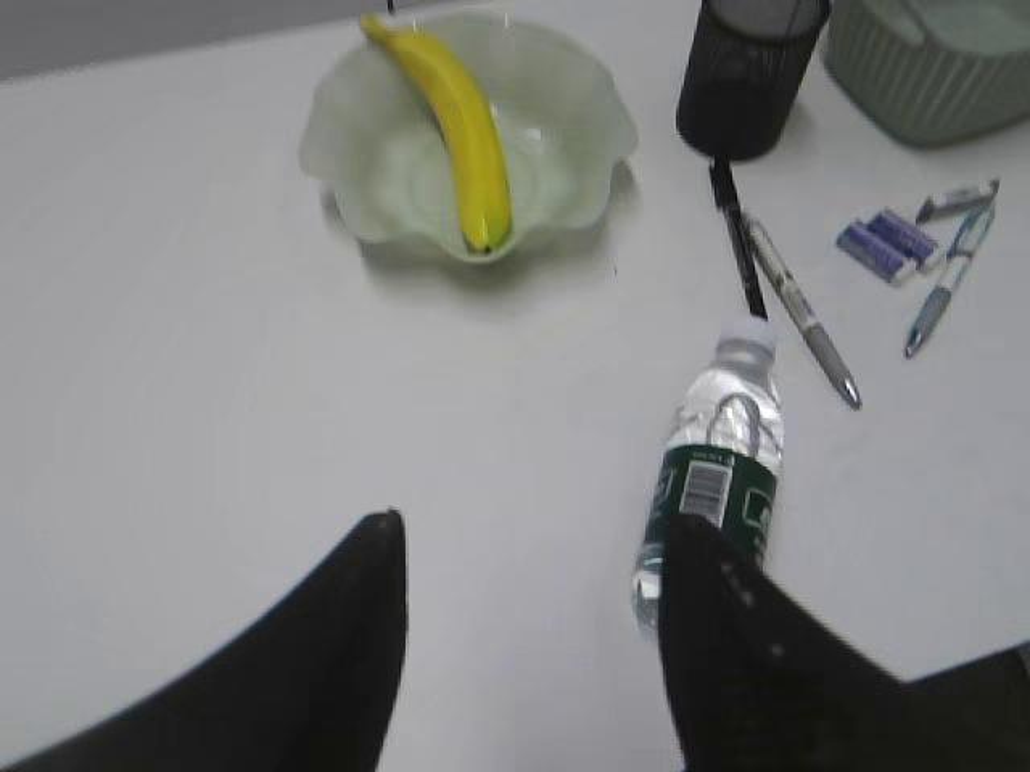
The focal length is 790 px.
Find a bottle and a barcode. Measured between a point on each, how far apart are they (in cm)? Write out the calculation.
Bottle: at (725, 451), depth ≈ 39.7 cm
Barcode: at (705, 486), depth ≈ 38.7 cm
Difference in the image plane ≈ 2.0 cm
Depth difference = 39.7 - 38.7 = 1.0 cm
Distance = √(difference in the image plane² + depth difference²) = √(2.0² + 1.0²) = 2.2 cm
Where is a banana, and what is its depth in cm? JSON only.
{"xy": [456, 97], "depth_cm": 54.0}
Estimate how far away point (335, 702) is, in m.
0.08
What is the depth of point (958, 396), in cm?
47.4
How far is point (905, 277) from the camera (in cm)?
51.4
